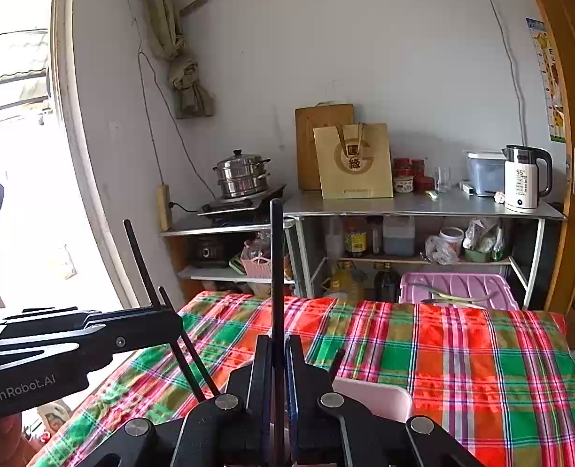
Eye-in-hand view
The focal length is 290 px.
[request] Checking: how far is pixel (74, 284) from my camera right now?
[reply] approximately 291.3 centimeters
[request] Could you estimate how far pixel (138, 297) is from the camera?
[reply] approximately 129.2 centimeters
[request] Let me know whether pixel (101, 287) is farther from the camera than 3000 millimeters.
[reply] no
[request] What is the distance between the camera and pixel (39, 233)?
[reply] approximately 258.2 centimeters
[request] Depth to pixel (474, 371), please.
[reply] approximately 31.2 centimeters
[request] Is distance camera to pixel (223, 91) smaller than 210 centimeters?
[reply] yes
